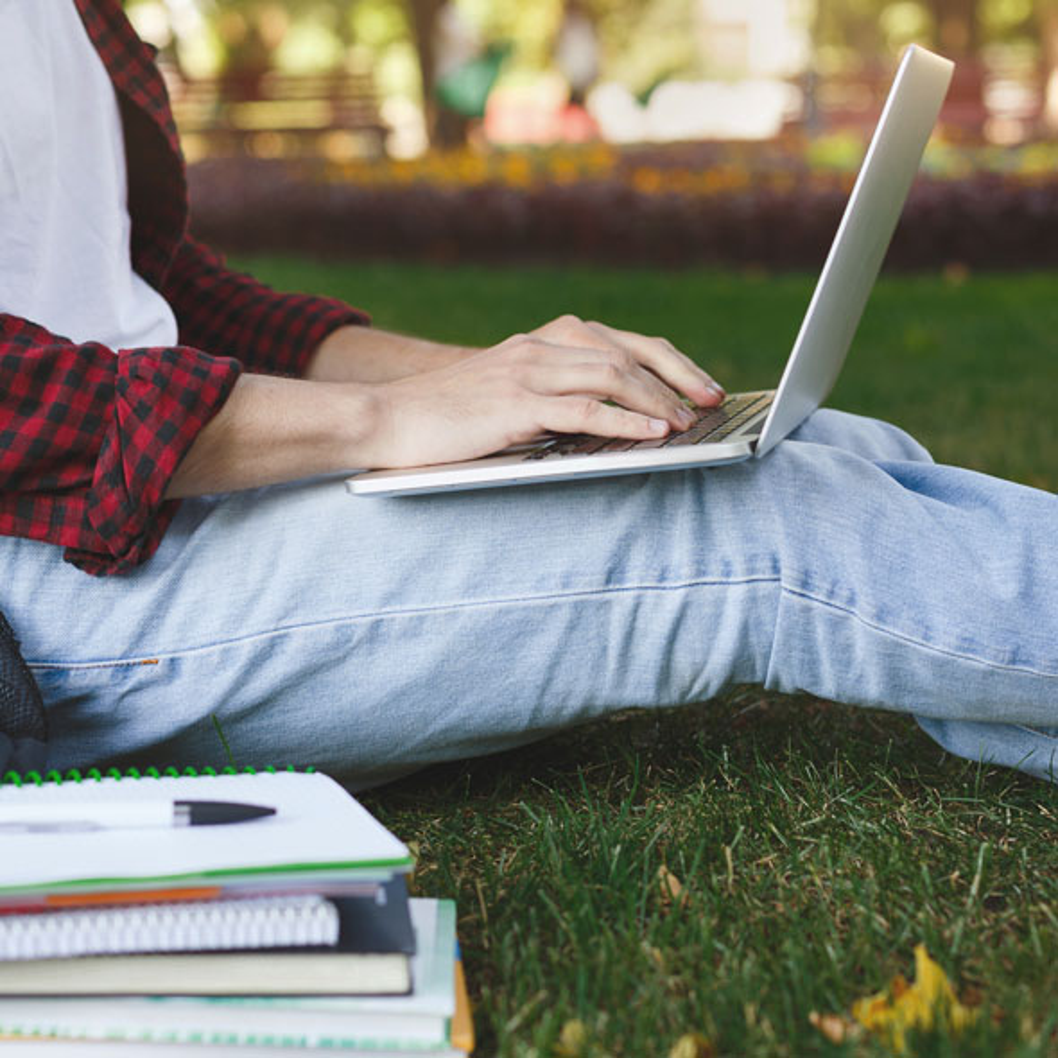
What's the camera depth reading for the silver laptop lid (mm)? No need to be exact.
=> The camera is 1216 mm from the silver laptop lid.
What's the camera depth reading for the laptop (mm)? No need to be exact.
=> The camera is 1174 mm from the laptop.
What's the camera depth reading for the laptop keyboard (mm)? No need to be exact.
=> The camera is 1190 mm from the laptop keyboard.
